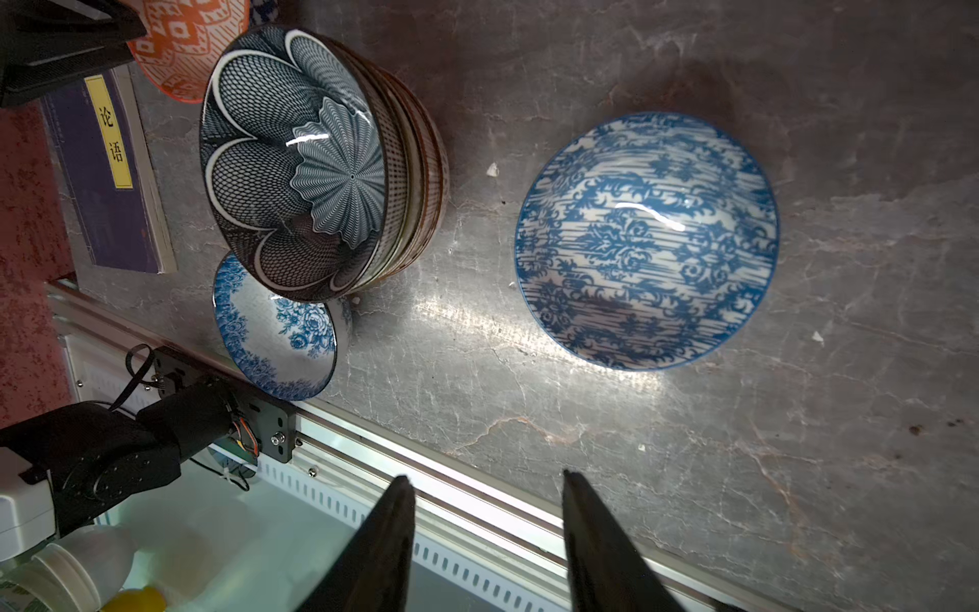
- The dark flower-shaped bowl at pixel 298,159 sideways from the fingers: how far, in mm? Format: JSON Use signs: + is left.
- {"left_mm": 111}
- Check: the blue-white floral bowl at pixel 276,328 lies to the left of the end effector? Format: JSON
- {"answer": true}
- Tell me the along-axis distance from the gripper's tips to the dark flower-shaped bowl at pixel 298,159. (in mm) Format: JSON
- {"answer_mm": 152}
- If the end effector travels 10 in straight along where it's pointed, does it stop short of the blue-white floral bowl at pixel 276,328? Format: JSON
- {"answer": false}
